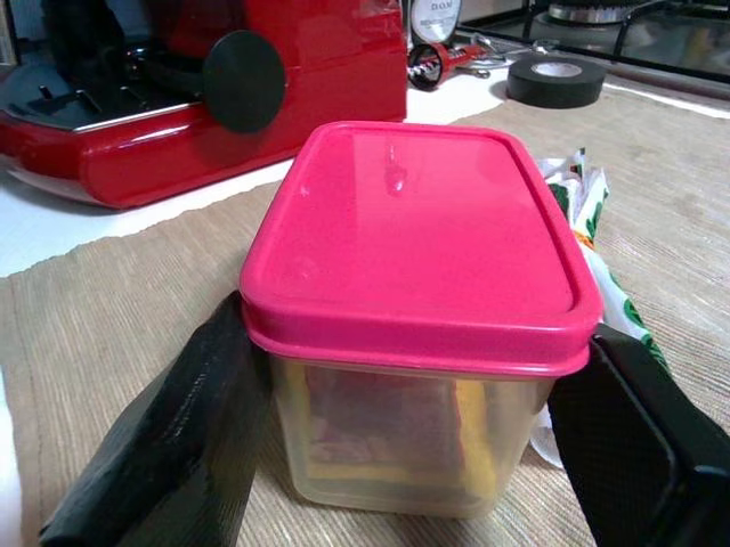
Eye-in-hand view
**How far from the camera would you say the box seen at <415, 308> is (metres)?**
Close to 0.073 meters.

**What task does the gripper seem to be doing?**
It seems to be grasping or placing a pink-lidded container on the countertop.

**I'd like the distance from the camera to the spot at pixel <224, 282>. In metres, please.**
It's roughly 0.193 meters from the lens.

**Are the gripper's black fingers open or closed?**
They are spread open, with one on each side of the pink-lidded container.

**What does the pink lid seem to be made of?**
Smooth, shiny plastic

